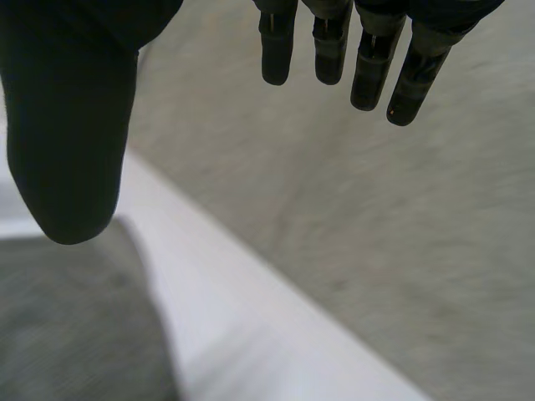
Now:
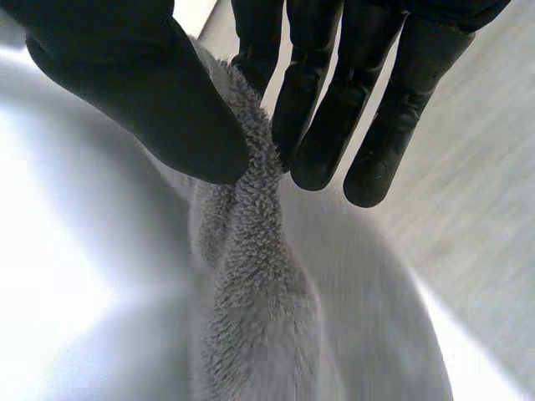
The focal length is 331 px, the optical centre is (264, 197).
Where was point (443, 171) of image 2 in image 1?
[330, 221]
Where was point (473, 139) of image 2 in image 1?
[345, 194]
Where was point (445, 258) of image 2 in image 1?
[345, 288]
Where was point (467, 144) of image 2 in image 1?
[342, 199]
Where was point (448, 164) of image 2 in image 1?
[333, 215]
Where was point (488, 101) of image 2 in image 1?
[349, 166]
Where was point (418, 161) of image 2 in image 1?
[311, 215]
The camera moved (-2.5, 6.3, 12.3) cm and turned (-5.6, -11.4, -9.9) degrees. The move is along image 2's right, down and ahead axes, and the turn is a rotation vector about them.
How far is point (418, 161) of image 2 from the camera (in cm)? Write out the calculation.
Match in image 1: (311, 215)
Lens distortion: small
Corrected for the turn = (311, 215) rotated by (5.6, 11.4, 9.9) degrees = (379, 197)
Disparity in x = 379 − 418 = -39 px
Pixels from centre = 379 − 264 = 115 px
Depth = (focal length × move right − pixels from centre × move ahead) / disparity = (331 × (-2.5) − 115 × 12.3) / (-39) = (-827.5 − 1414.5) / (-39) = -2242 / (-39) = 57.5 cm
